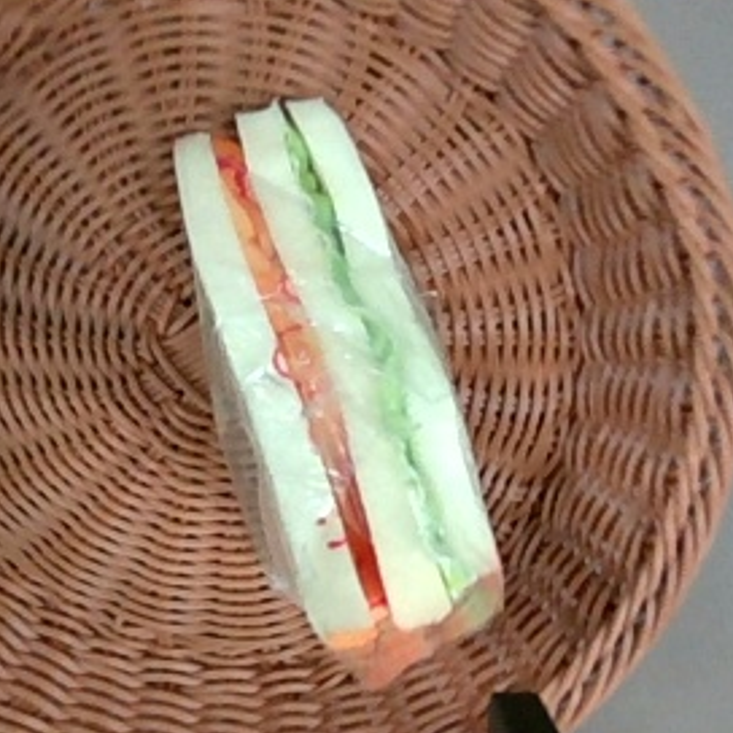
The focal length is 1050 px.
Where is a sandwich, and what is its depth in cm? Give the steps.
Location: (373, 524)
Edges: (241, 419), (443, 359)
Span in the image = √((443 - 241)² + (419 - 359)²) = 211 px
Actual span ≈ 4.9 cm
Depth = focal length × actual span / span in the image = 1050 × 4.9 / 211 = 24.4 cm
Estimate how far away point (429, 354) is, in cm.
25.0
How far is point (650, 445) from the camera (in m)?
0.30
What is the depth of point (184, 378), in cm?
32.6
